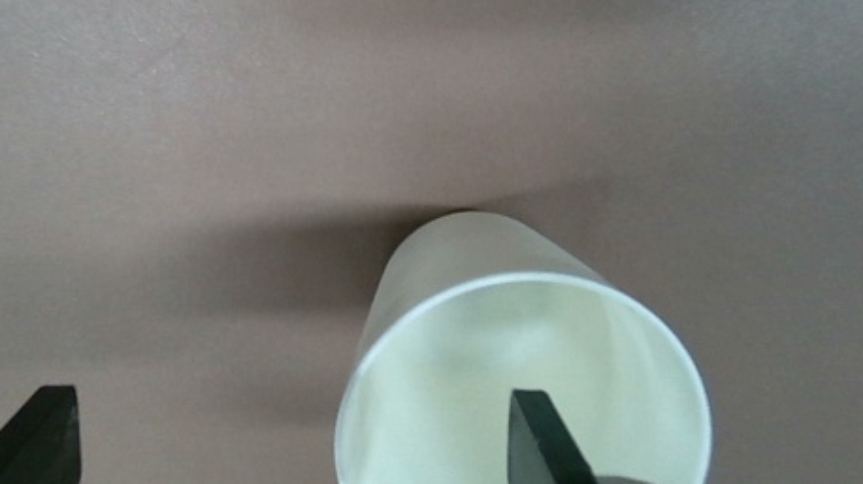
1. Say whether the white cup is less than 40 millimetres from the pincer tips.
No
